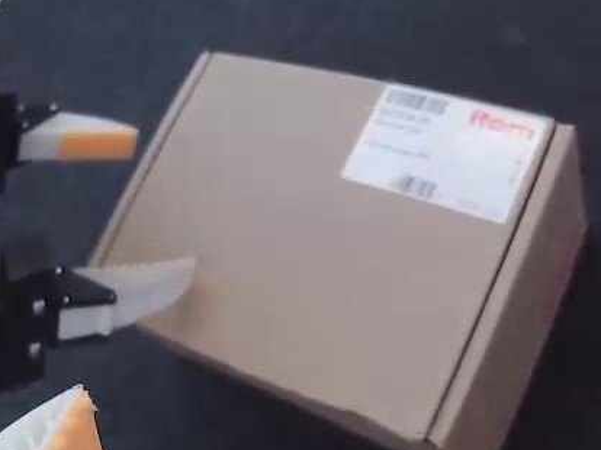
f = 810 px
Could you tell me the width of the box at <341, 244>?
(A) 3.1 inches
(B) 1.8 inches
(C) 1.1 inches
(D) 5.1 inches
D

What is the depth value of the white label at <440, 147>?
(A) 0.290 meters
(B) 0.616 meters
A

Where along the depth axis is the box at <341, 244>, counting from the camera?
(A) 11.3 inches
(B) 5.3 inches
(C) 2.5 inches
A

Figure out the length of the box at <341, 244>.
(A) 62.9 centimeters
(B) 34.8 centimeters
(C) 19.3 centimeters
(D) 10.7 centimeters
C

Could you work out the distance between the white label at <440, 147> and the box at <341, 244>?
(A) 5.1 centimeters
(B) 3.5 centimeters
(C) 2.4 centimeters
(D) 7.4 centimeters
A

